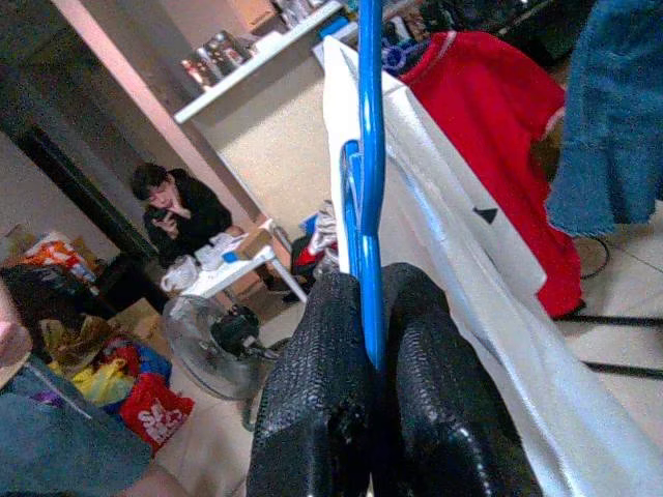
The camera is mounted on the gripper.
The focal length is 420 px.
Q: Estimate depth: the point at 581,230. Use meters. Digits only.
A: 0.596
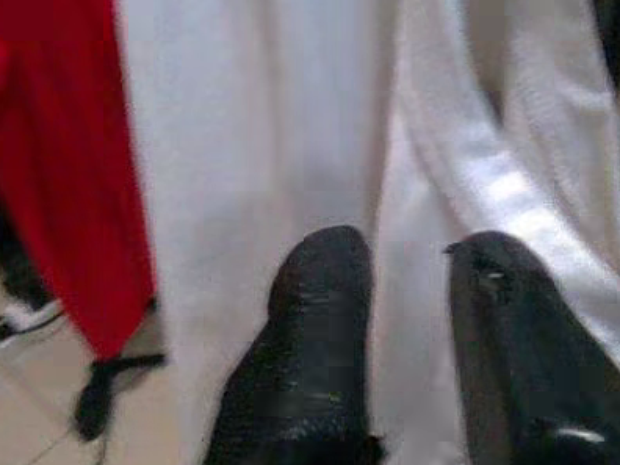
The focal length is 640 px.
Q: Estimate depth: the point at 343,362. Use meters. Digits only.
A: 0.066
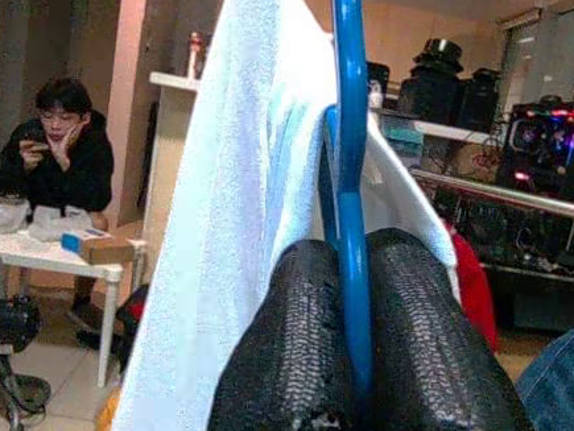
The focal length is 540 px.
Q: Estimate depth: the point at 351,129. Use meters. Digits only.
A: 0.082
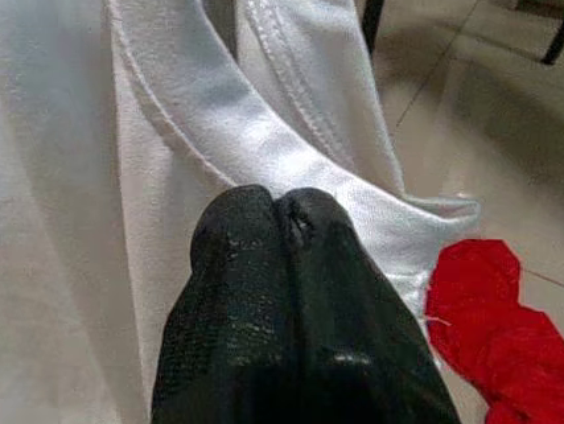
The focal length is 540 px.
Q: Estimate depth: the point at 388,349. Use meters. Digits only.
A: 0.061
